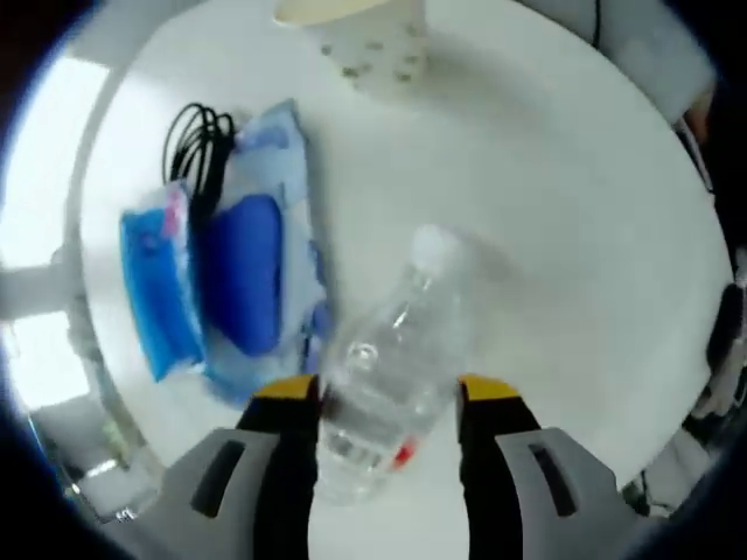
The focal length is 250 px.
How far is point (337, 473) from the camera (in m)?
0.159
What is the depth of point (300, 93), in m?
0.139
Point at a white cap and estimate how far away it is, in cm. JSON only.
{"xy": [439, 250], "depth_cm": 12.8}
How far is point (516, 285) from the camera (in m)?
0.120
